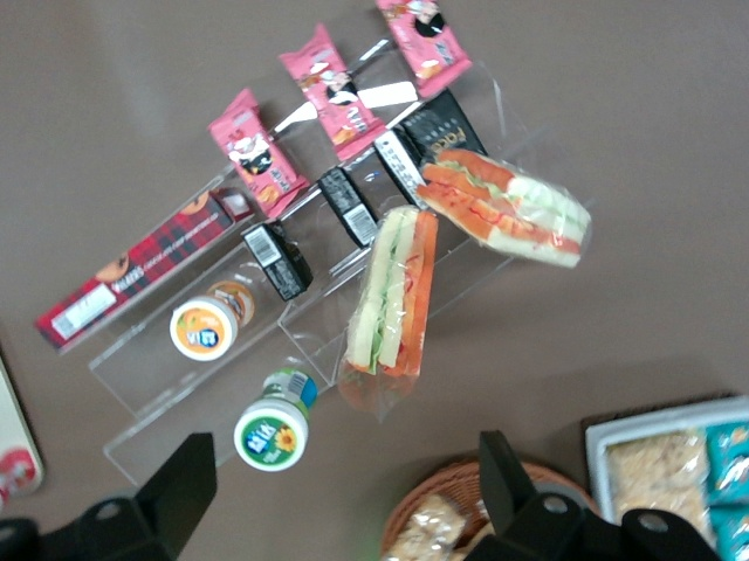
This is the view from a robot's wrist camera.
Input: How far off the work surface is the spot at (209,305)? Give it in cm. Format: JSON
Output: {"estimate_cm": 17.0}
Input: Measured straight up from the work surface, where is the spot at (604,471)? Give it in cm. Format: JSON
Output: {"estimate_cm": 4.6}
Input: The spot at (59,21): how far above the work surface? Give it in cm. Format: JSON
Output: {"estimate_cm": 0.0}
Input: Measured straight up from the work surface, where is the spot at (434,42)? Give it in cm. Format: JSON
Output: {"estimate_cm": 6.7}
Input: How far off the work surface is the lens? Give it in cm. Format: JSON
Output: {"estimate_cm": 54.1}
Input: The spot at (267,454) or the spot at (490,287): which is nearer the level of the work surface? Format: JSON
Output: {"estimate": "spot at (490,287)"}
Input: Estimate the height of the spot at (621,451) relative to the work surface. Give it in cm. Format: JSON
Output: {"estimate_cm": 4.5}
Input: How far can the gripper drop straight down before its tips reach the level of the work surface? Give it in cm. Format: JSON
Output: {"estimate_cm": 40.1}
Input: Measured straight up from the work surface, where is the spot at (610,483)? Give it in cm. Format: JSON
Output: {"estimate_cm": 4.8}
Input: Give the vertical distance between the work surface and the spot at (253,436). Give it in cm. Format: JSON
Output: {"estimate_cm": 23.2}
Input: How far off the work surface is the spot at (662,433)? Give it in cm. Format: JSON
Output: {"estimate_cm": 4.0}
